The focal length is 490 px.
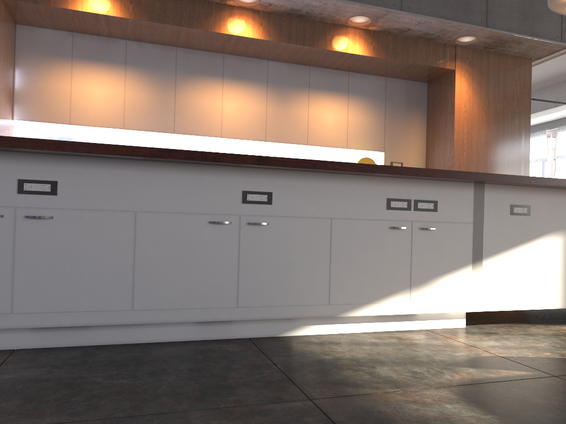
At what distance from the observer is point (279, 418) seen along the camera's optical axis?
1.53 m

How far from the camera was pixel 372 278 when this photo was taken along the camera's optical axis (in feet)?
9.23

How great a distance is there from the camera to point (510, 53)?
5716mm

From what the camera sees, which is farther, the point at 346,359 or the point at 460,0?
the point at 460,0

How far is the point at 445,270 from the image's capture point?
2976mm

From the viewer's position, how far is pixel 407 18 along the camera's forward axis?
4.86 m

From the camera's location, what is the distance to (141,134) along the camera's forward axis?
203 inches

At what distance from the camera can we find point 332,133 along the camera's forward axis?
561 centimetres

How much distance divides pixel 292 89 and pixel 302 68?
11.1 inches

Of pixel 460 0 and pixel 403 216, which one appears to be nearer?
pixel 403 216

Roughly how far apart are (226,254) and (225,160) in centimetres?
49

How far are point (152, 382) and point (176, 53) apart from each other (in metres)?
4.04

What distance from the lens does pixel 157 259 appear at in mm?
2425

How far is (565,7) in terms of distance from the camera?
441 centimetres

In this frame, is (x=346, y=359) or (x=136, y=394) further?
(x=346, y=359)

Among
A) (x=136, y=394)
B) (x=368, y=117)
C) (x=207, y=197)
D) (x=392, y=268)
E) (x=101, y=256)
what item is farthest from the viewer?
(x=368, y=117)

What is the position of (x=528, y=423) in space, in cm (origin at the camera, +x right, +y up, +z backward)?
(71, -63, -155)

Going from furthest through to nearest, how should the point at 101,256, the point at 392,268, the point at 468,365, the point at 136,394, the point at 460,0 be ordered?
the point at 460,0 > the point at 392,268 > the point at 101,256 > the point at 468,365 > the point at 136,394

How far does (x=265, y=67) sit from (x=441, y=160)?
2.28 metres

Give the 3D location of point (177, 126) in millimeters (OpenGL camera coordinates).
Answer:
(-1300, 996, -5042)

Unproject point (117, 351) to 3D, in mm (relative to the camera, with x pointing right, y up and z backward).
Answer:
(-865, -601, -2274)

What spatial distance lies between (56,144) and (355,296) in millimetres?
1699

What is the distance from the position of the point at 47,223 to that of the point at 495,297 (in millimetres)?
2583
